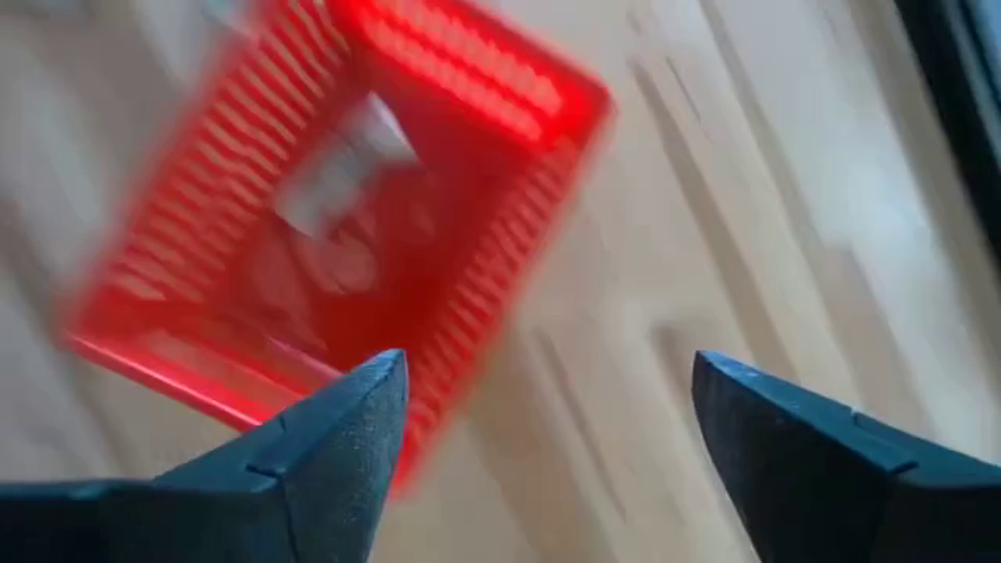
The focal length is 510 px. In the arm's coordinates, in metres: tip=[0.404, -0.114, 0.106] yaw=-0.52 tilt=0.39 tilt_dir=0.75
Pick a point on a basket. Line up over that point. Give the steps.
Basket: pixel (338, 235)
Going straight down, the gripper lands at: (504, 330)
Error right in the picture ≈ -0.067 m
Error up in the picture ≈ 0.039 m
Picture right, in the arm's axes = (cos(yaw), sin(yaw)) = (cos(-0.52), sin(-0.52)) = (0.868, -0.497)
Picture up, in the arm's axes = (-sin(yaw), cos(yaw)) = (0.497, 0.868)
Move = error right × picture right + error up × picture up = -0.067 × (0.868, -0.497) + 0.039 × (0.497, 0.868) = (-0.039, 0.067) m
New position = tip + move = (0.404, -0.114) + (-0.039, 0.067) = (0.365, -0.047) m
Length of the move = √((-0.039)² + 0.067²) = 0.078 m
Lined up to begin with (within 0.02 m)? 0.078 ≥ 0.02, so no
